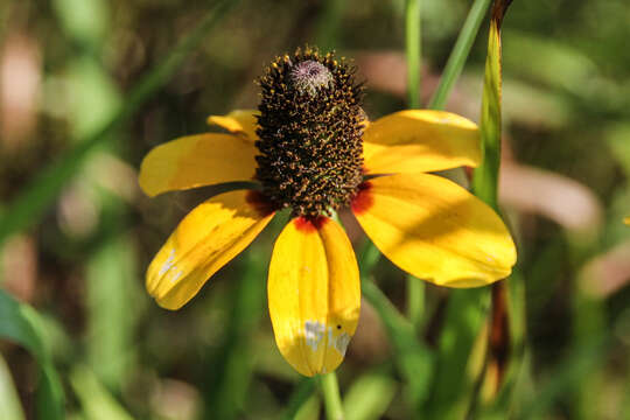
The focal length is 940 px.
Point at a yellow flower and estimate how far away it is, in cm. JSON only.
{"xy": [322, 180], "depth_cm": 12.6}
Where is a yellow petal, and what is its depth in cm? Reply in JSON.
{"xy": [435, 230], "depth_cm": 11.9}
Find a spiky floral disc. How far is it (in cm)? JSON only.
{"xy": [309, 133], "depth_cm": 12.6}
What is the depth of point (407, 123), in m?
0.129
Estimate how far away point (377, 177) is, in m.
0.128
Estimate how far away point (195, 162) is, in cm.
13.1
